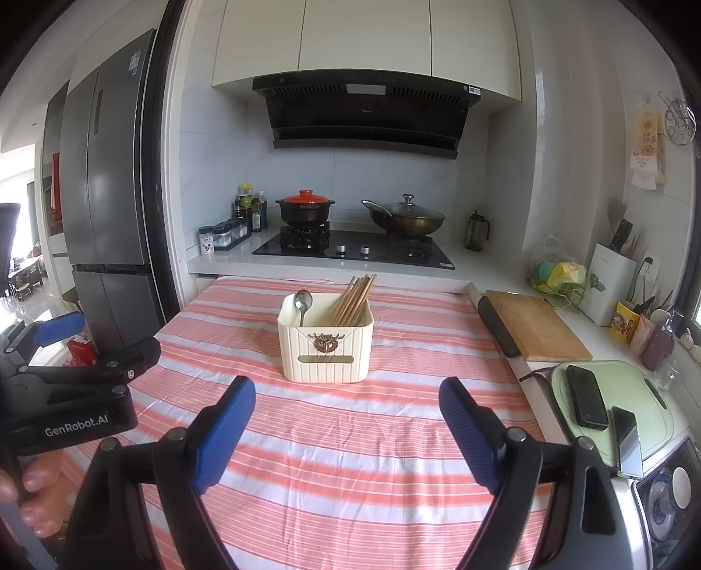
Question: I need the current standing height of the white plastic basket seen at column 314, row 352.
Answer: Approx. 11.8 cm

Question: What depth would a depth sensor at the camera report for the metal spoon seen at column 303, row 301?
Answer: Approx. 53.3 cm

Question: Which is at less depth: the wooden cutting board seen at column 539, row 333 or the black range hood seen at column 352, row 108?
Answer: The wooden cutting board

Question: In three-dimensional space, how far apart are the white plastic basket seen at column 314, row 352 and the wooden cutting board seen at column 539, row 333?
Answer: Approx. 51.6 cm

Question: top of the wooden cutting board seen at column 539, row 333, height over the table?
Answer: Approx. 7.8 cm

